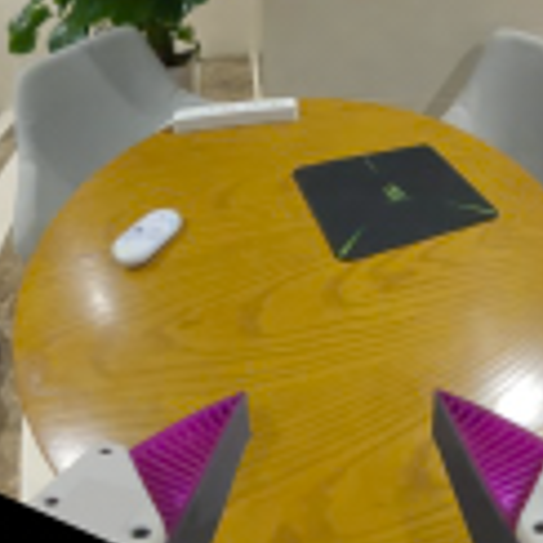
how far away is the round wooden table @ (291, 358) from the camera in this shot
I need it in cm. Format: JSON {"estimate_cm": 37.7}
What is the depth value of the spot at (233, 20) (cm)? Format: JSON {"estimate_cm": 293.0}
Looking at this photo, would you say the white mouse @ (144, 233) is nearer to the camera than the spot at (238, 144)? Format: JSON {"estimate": true}
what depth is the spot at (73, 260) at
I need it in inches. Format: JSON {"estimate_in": 19.7}
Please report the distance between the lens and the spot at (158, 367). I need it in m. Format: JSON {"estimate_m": 0.383}
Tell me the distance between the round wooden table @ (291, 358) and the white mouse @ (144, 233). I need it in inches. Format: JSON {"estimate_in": 9.9}
